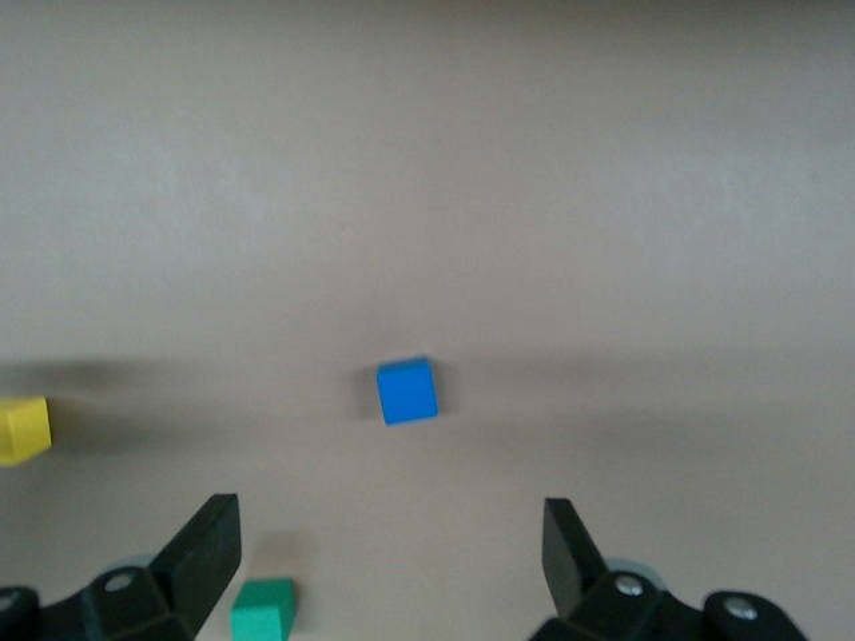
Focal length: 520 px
The cube seen at <265, 608> — how much sideways and how much up or down to line up?
Left: 14.8 centimetres, down: 25.6 centimetres
I need to know whether the blue block seen at <405, 381> is less than 20 centimetres from the hand's fingertips.
Nope
The cube seen at <265, 608>: still ahead of the fingertips after they advance 24 centimetres in the direction they face?
Yep
